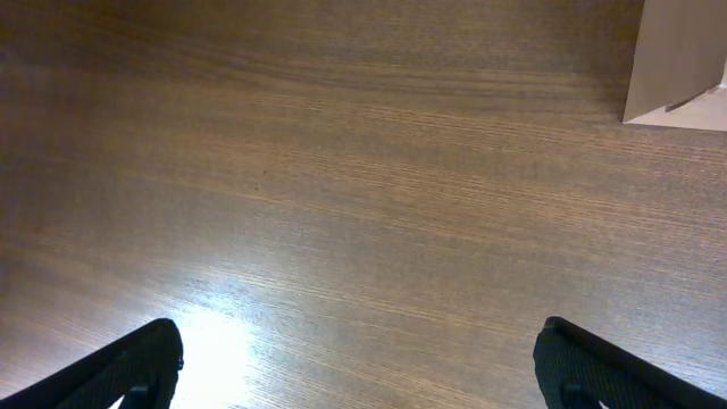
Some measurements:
(1) Seen from the camera, which is farther off, the surface at [452, 218] or the tan container @ [676, 57]?
Solution: surface at [452, 218]
(2) please estimate depth for the surface at [300, 152]
Measure in centimetres.
Solution: 32.5
(3) Need depth of the surface at [495, 318] from the camera. Measure in centimetres.
Solution: 28.8
(4) Determine the distance from the surface at [518, 385] to the tan container @ [676, 57]. Measure in centimetres.
Solution: 24.4
(5) What depth would a depth sensor at the camera report for the surface at [351, 340]? Measure in centimetres.
Solution: 31.7
(6) Quick check: how far is the surface at [495, 318] from the surface at [300, 152]? Measure in centimetres.
Solution: 21.2
